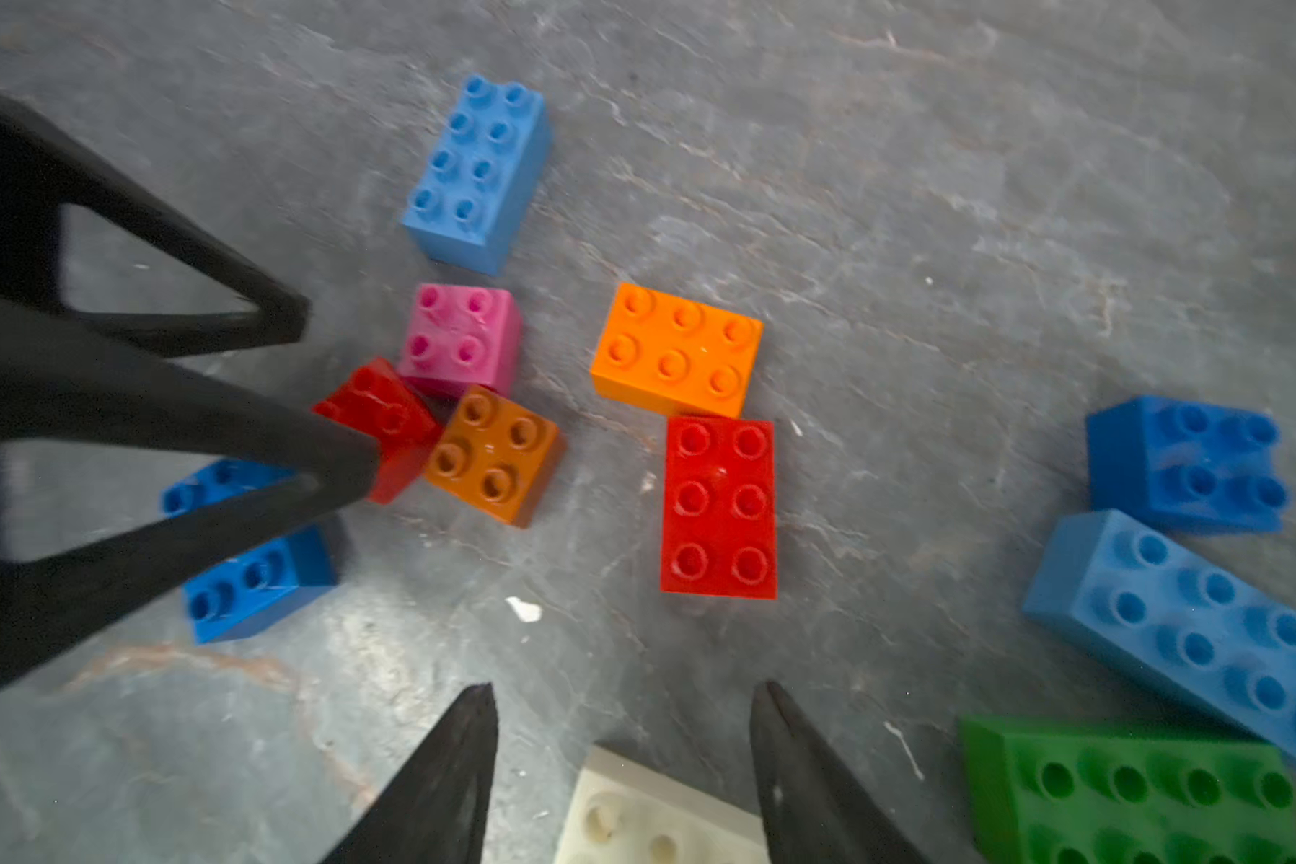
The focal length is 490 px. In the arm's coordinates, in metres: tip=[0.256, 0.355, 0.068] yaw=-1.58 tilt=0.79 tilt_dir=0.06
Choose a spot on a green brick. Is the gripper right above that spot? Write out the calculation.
Green brick: pixel (1134, 795)
Going straight down, the gripper lands at: (636, 672)
Error right in the image: about 0.119 m
Error up in the image: about -0.020 m
Image right, in the arm's axes = (cos(yaw), sin(yaw)) = (cos(-1.58), sin(-1.58)) = (-0.009, -1.000)
Image up, in the arm's axes = (-sin(yaw), cos(yaw)) = (1.000, -0.009)
Move = error right * image right + error up * image up = 0.119 * (-0.009, -1.000) + (-0.020) * (1.000, -0.009) = (-0.021, -0.119) m
Target = tip + move = (0.256, 0.355) + (-0.021, -0.119) = (0.235, 0.236) m
Distance to move = sqrt((-0.021)^2 + (-0.119)^2) = 0.121 m
Lined up (within 0.02 m)? 0.121 >= 0.02, so no
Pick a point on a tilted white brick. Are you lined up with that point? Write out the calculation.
Tilted white brick: pixel (655, 808)
Going straight down, the gripper lands at: (636, 672)
Error right in the image: about 0.005 m
Error up in the image: about -0.027 m
Image right, in the arm's axes = (cos(yaw), sin(yaw)) = (cos(-1.58), sin(-1.58)) = (-0.009, -1.000)
Image up, in the arm's axes = (-sin(yaw), cos(yaw)) = (1.000, -0.009)
Move = error right * image right + error up * image up = 0.005 * (-0.009, -1.000) + (-0.027) * (1.000, -0.009) = (-0.027, -0.005) m
Target = tip + move = (0.256, 0.355) + (-0.027, -0.005) = (0.229, 0.350) m
Distance to move = sqrt((-0.027)^2 + (-0.005)^2) = 0.027 m
Lined up (within 0.02 m)? 0.027 >= 0.02, so no
